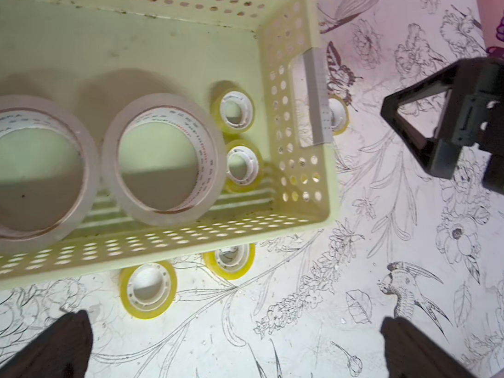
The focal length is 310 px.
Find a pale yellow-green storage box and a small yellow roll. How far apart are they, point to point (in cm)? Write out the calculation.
Pale yellow-green storage box: at (31, 0), depth ≈ 25.9 cm
Small yellow roll: at (147, 282), depth ≈ 26.8 cm
Gap across the image ≈ 24.3 cm
Depth gap = 26.8 - 25.9 = 0.9 cm
Total distance = sqrt(gap across the image^2 + depth gap^2) = sqrt(24.3^2 + 0.9^2) = 24.3 cm
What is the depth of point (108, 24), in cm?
28.1
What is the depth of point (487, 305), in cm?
45.9
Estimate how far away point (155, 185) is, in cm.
28.0
